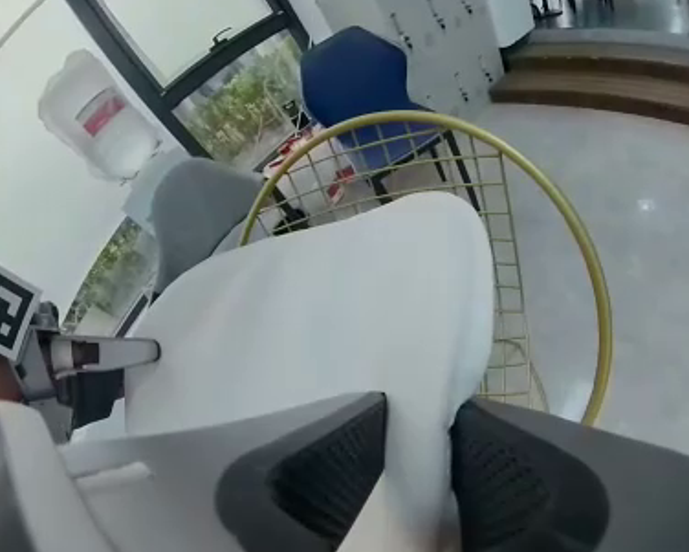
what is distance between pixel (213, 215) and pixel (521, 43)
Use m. about 2.310m
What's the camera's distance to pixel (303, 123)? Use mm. about 1465mm
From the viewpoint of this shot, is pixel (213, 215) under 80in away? yes
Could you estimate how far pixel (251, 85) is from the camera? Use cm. about 149.6cm
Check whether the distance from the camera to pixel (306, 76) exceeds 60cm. yes
